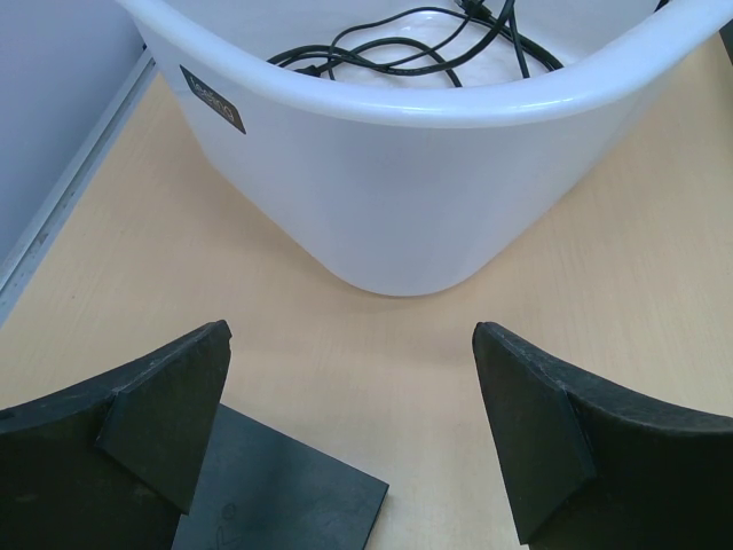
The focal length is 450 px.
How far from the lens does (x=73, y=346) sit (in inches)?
9.35

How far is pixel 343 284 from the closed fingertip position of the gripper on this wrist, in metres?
0.11

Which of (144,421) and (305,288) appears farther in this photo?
(305,288)

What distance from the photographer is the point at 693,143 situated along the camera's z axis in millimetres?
320

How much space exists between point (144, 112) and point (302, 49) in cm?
13.1

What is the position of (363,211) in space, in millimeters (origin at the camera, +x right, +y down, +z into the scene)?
(-2, -28, 178)

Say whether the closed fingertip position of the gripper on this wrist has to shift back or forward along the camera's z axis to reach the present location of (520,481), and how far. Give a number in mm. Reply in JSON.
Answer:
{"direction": "back", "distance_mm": 40}

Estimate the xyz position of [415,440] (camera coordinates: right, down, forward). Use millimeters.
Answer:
(21, 75, 211)

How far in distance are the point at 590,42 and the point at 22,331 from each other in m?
0.44

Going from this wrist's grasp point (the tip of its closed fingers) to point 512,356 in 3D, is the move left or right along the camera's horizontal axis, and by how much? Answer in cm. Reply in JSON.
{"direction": "right", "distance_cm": 4.2}

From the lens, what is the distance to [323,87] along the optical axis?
0.12 meters

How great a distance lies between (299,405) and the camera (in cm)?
22.0

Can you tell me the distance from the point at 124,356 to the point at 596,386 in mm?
228

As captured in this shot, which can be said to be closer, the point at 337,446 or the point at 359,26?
the point at 337,446

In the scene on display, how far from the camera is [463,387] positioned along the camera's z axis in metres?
0.23

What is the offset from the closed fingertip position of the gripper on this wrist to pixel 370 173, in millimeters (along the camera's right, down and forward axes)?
(6, -53, 5)

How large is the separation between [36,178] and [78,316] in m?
0.15

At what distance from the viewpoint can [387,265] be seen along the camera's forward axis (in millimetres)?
214

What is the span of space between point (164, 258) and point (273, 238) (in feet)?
0.22

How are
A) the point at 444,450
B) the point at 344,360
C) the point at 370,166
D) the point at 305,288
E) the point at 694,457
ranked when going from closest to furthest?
the point at 694,457, the point at 370,166, the point at 444,450, the point at 344,360, the point at 305,288

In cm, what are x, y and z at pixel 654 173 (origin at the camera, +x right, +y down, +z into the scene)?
(19.5, -7.4, 30.3)

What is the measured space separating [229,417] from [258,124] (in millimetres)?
120

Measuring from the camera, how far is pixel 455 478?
0.20m

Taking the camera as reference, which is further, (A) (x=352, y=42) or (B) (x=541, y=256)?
(A) (x=352, y=42)

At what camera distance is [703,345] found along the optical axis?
23.5cm

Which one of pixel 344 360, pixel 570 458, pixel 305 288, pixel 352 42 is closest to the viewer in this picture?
pixel 570 458

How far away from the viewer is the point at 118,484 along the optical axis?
86 millimetres
